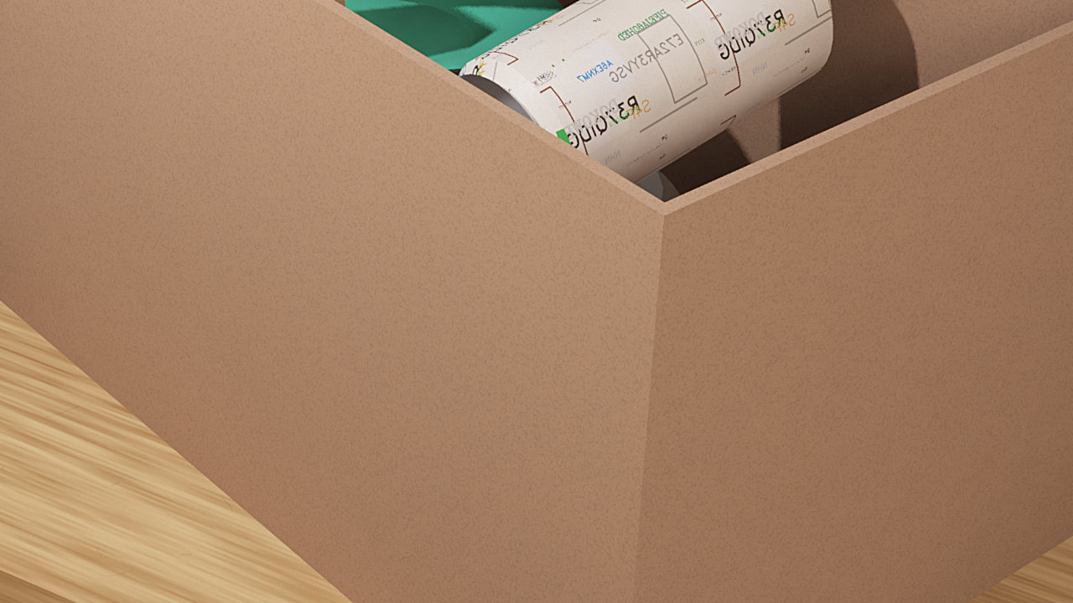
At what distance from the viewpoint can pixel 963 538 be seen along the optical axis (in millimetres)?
801

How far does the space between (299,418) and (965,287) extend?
0.730 feet

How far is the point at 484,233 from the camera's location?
0.673m

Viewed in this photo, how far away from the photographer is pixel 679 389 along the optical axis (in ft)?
2.128

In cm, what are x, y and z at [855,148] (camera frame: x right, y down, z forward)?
(8.6, -4.1, 65.3)

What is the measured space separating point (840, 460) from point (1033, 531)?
0.140m

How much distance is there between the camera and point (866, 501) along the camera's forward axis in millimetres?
745

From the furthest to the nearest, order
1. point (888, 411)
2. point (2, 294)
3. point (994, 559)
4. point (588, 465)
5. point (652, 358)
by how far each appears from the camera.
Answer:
point (2, 294), point (994, 559), point (888, 411), point (588, 465), point (652, 358)

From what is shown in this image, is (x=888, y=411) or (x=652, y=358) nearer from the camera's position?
(x=652, y=358)

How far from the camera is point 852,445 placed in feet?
2.375

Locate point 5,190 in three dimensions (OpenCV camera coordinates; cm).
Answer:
(-20.0, -4.2, 91.0)

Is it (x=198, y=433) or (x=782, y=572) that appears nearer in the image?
(x=782, y=572)

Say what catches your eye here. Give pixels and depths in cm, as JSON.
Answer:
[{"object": "jar", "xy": [654, 72], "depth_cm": 80.8}]

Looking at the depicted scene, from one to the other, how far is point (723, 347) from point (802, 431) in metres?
0.060

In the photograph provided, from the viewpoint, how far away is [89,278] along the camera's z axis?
2.891 ft

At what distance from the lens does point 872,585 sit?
0.773 metres

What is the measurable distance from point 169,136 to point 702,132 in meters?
0.182

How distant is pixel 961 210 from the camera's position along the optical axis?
70.4 centimetres
